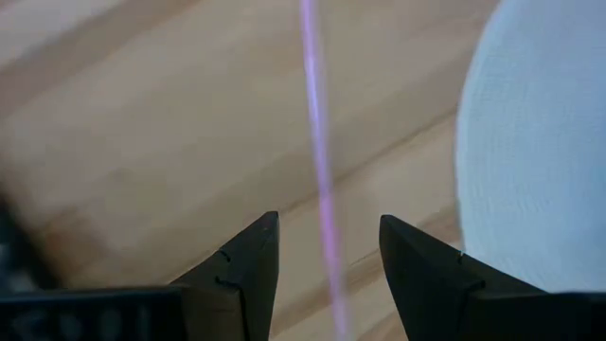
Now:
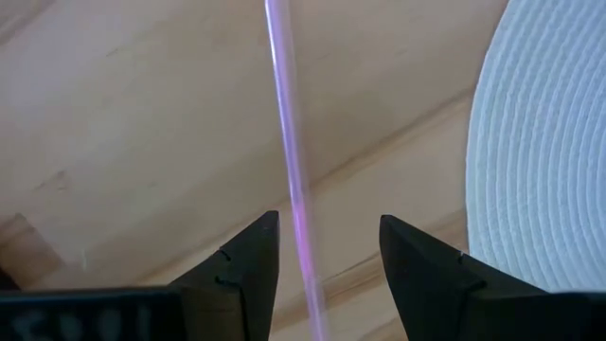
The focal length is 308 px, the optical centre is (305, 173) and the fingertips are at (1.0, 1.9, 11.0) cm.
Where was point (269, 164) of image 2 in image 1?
[300, 164]
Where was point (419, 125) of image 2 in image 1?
[417, 136]
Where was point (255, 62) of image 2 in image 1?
[293, 82]
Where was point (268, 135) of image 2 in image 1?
[299, 141]
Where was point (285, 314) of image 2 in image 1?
[314, 299]
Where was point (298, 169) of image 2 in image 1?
[325, 166]
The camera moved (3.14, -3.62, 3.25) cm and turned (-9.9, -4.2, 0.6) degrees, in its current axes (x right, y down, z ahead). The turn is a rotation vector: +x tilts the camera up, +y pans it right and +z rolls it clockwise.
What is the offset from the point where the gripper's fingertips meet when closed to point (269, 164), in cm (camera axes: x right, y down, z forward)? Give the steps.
Match in image 1: (300, 164)
Lens distortion: small
With the camera's turn undone = (300, 164) rotated by (9.9, 4.2, -0.6) degrees = (322, 110)
Disparity in y = 110 - 164 = -54 px
Pixels from centre = 110 - 173 = -63 px
Depth = (focal length · move down - pixels from centre · move ahead) / disparity = (308 · (-3.62) - (-63) · 3.25) / (-54) = (-1114.96 - (-204.75)) / (-54) = -910.21 / (-54) = 16.9 cm
Right of the camera = (x - centre x) · depth / focal length = (269 - 305) · 16.9 / 308 = -2.0 cm
Down from the camera = (y - centre y) · depth / focal length = (164 - 173) · 16.9 / 308 = -0.5 cm
Offset = (right, down, depth) - fingertips = (-2.0, -0.5, 16.9) - (1.0, 1.9, 11.0) = (-3.0, -2.4, 5.9) cm
Between the fingers? no
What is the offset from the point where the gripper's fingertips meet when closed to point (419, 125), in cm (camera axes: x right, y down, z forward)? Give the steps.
Match in image 1: (417, 136)
Lens distortion: small
With the camera's turn undone = (417, 136) rotated by (9.9, 4.2, -0.6) degrees = (448, 77)
Disparity in y = 77 - 125 = -48 px
Pixels from centre = 77 - 173 = -96 px
Depth = (focal length · move down - pixels from centre · move ahead) / disparity = (308 · (-3.62) - (-96) · 3.25) / (-48) = (-1114.96 - (-312)) / (-48) = -802.96 / (-48) = 16.7 cm
Right of the camera = (x - centre x) · depth / focal length = (419 - 305) · 16.7 / 308 = 6.2 cm
Down from the camera = (y - centre y) · depth / focal length = (125 - 173) · 16.7 / 308 = -2.6 cm
Offset = (right, down, depth) - fingertips = (6.2, -2.6, 16.7) - (1.0, 1.9, 11.0) = (5.2, -4.5, 5.7) cm
Between the fingers? no
